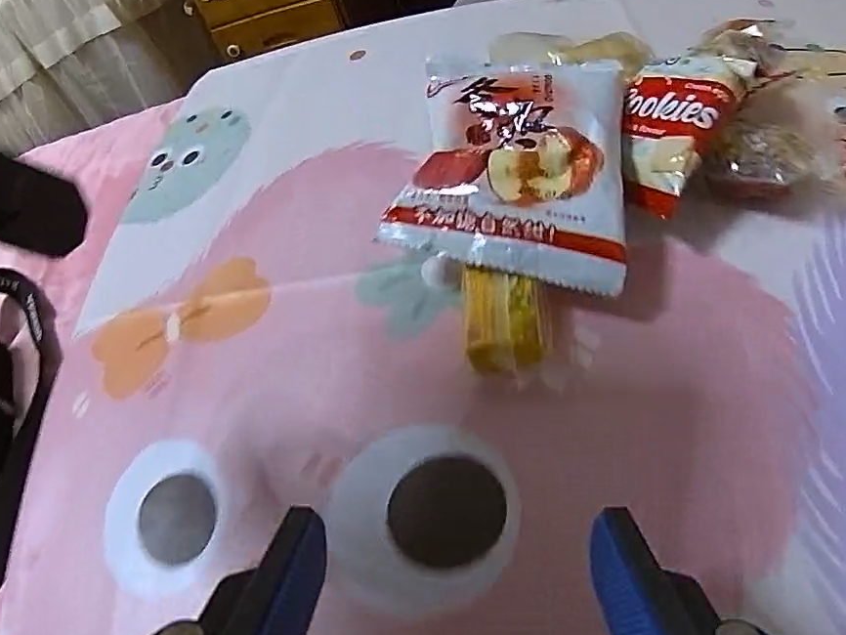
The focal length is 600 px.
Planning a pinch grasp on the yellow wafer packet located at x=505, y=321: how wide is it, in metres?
0.029 meters
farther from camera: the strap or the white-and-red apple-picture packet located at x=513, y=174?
the strap
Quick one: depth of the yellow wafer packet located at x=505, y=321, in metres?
0.211 meters
